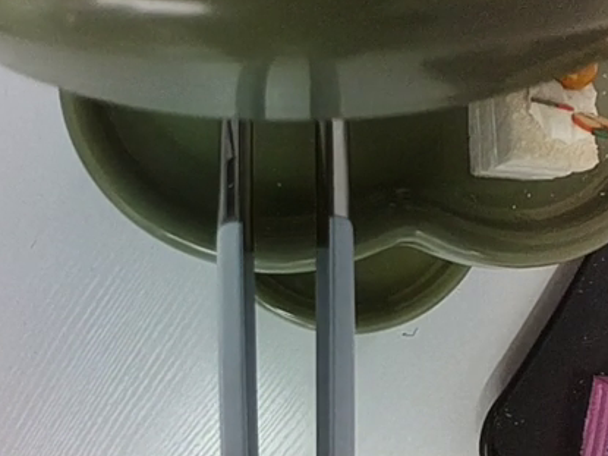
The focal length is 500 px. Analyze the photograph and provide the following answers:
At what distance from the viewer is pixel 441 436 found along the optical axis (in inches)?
10.63

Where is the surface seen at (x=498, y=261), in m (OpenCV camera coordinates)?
(0.057, 0.010, 0.140)

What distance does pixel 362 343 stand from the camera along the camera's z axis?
10.77 inches

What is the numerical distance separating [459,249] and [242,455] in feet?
0.297

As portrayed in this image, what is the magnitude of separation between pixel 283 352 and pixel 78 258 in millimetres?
130

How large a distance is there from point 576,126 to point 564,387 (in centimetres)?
22.2

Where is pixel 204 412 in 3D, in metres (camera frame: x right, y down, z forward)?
(-0.056, 0.104, 0.267)

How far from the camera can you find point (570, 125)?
0.115 metres

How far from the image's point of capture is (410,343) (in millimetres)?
275

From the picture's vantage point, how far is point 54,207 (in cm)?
27.5

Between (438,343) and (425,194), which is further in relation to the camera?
(438,343)

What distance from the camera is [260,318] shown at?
27.2 centimetres

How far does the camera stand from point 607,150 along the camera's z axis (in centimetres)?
15.0

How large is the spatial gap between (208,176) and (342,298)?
8.0 centimetres

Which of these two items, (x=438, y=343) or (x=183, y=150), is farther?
(x=438, y=343)

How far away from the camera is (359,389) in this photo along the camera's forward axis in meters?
0.271

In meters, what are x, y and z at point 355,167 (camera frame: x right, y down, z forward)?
(0.015, -0.018, 0.149)

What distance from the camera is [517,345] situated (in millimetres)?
277

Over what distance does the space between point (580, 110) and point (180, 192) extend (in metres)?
0.113

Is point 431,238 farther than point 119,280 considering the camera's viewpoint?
No

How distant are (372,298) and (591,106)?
0.172 metres
